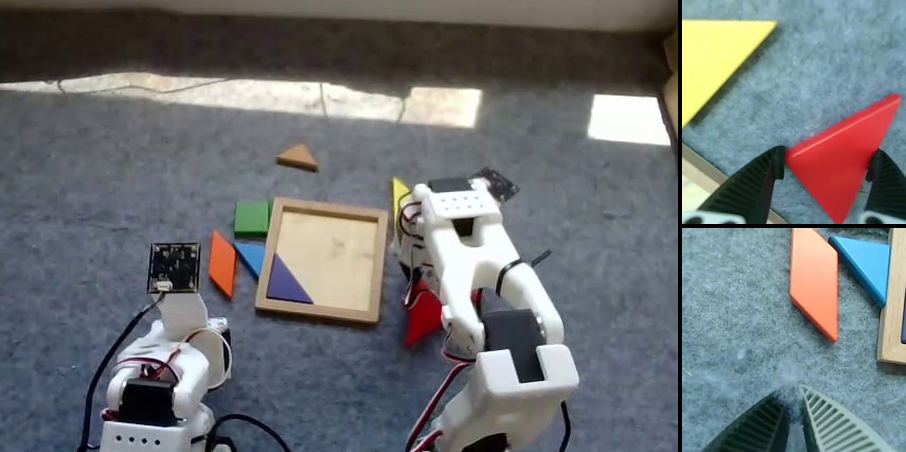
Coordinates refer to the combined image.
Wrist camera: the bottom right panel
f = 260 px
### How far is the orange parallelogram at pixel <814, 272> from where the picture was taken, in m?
0.137 meters.

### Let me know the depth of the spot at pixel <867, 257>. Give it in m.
0.138 meters.

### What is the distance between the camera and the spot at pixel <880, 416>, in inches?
5.2 inches.

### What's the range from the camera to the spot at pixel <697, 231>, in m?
0.153 meters.

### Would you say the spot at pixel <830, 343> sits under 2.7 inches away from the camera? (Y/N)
N.

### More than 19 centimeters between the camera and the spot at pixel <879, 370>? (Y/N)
N.

